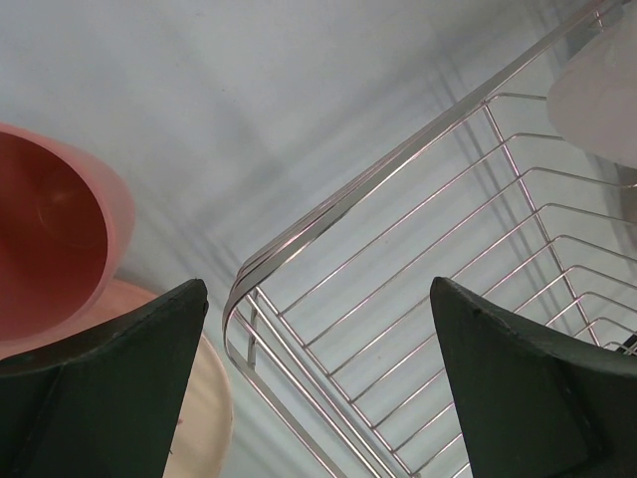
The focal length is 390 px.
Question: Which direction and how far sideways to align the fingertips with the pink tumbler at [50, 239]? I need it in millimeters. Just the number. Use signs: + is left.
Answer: 154

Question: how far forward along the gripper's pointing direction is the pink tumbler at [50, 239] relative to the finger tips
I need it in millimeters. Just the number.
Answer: 59

